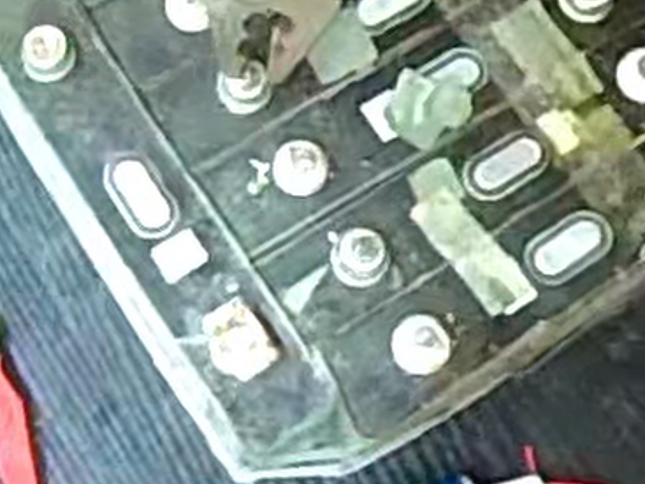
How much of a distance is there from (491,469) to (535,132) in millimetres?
128

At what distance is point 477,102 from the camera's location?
359mm

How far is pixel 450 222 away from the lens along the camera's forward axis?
349mm

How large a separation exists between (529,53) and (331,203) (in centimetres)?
7.1

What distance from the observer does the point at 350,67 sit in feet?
1.176

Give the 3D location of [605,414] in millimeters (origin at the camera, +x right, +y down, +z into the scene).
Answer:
(93, 57, 444)

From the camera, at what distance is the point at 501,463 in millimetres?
435

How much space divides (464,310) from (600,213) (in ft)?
0.150

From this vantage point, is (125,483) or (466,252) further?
(125,483)

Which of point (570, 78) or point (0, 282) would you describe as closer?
point (570, 78)

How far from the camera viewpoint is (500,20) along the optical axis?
0.365 metres

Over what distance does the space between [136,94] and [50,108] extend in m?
0.024

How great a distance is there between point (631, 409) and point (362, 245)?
14.9 cm

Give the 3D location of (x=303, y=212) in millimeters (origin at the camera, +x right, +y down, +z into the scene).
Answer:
(-5, -8, 347)

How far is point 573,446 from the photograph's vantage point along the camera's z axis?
0.440 m

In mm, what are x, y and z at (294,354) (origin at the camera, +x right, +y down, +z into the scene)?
(-7, 29, 336)

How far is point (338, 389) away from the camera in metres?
0.334

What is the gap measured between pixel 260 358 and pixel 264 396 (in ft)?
0.037

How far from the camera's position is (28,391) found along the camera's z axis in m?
0.425

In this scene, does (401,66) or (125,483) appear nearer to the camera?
(401,66)

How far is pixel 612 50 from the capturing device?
36.9cm
